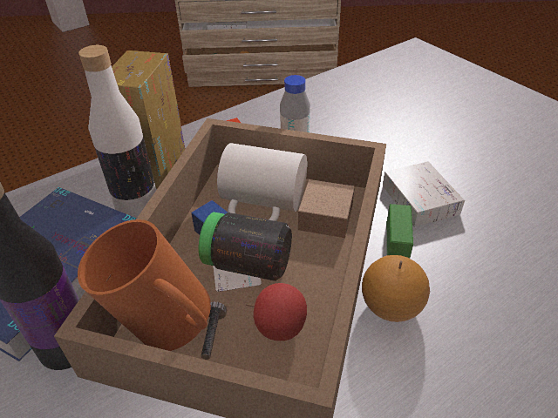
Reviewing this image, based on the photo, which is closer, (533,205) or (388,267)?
(388,267)

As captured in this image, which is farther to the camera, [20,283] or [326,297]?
[326,297]

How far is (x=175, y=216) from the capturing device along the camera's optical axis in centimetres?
64.5

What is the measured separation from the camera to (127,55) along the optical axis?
676 millimetres

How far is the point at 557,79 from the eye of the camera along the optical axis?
99.35 inches

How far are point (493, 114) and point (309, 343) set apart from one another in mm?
559

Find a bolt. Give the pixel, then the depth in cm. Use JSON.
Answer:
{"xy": [212, 326], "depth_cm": 52.9}

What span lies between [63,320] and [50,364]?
0.225 ft

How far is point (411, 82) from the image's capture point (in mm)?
943

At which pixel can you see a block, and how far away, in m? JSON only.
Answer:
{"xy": [399, 231], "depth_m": 0.607}

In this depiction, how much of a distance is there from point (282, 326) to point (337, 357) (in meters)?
0.078

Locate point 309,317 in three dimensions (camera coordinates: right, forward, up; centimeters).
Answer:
(3.4, 55.5, -12.1)

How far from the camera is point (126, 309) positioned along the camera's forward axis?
0.456 meters

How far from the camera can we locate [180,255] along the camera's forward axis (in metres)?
0.626

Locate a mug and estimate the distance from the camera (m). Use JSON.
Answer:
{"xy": [147, 288], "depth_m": 0.450}

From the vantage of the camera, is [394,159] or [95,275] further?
[394,159]

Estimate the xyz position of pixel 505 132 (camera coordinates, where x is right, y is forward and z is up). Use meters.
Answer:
(0.370, 0.815, 0.125)

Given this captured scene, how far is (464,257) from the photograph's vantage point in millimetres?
620

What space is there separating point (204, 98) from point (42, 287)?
210.6cm

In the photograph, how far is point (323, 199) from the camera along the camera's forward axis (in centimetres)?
64.5

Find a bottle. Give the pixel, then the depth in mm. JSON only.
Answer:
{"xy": [117, 136], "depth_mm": 584}
